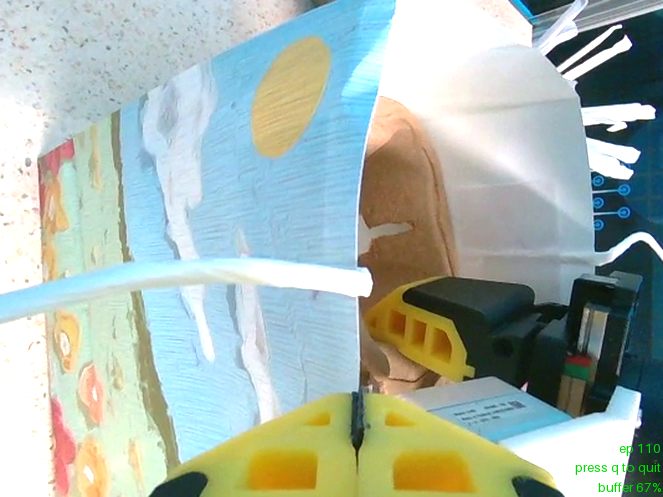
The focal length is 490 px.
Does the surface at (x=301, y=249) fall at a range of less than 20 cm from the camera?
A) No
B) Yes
B)
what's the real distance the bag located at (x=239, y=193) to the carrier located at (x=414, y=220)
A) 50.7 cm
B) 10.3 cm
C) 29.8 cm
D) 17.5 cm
B)
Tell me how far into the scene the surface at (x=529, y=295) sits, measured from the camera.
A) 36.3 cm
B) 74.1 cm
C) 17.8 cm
C)
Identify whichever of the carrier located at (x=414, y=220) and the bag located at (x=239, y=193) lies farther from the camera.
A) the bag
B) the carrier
B)
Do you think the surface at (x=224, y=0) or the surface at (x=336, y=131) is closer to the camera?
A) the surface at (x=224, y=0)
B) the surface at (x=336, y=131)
B)
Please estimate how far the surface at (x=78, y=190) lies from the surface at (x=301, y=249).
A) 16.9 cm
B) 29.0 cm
A)
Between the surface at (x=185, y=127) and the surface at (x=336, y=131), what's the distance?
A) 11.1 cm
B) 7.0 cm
B)
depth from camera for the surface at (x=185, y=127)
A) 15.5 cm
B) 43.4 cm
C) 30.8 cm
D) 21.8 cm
A)
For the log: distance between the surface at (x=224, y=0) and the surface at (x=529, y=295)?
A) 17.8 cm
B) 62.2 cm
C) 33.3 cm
C)
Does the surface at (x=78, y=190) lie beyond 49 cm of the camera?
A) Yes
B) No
B)
